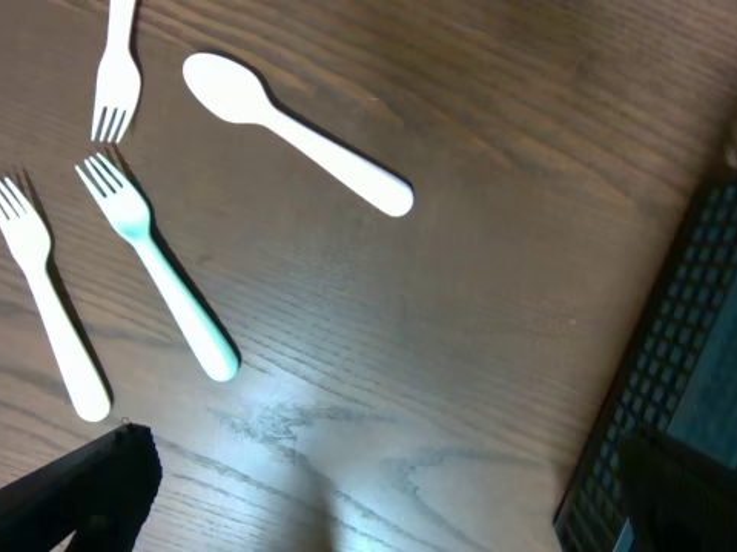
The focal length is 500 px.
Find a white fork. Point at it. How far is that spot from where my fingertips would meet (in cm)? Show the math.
Where the fingertips would meet: pixel (377, 453), depth ≈ 9.5 cm
White fork: pixel (19, 221), depth ≈ 31.3 cm
Forward = object depth − fingertip depth = 31.3 − 9.5 = 21.8 cm
Right of the fingertips ≈ -22.9 cm
Down from the fingertips ≈ -6.9 cm
Straight-line distance = √(forward² + right² + down²) = √(21.8² + (-22.9)² + (-6.9)²) = 32.4 cm
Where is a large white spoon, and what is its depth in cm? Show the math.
Location: (223, 83)
Edge pixels: (186, 61), (408, 209)
Span in pixels = √((408 − 186)² + (209 − 61)²) = 267 px
True span ≈ 16.4 cm
Distance = focal length × true span ÷ span in pixels = 500 × 16.4 ÷ 267 = 30.7 cm
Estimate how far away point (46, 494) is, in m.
0.067
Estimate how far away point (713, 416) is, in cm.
33.0
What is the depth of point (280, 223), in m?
0.319
